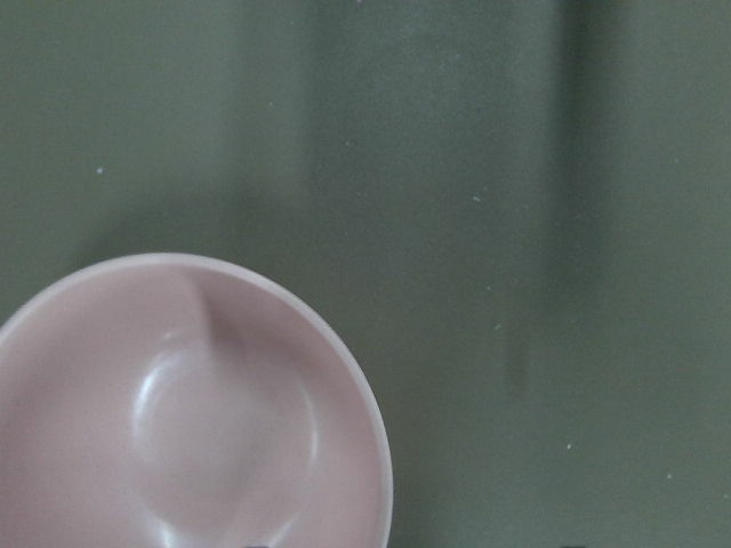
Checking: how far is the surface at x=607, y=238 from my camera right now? Approximately 20.4 cm.
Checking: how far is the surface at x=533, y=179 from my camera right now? Approximately 20.5 cm.
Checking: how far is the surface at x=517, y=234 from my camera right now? Approximately 20.5 cm.
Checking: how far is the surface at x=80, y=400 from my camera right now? Approximately 19.3 cm.
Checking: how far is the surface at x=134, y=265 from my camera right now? Approximately 15.9 cm.
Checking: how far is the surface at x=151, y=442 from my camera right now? Approximately 20.6 cm.
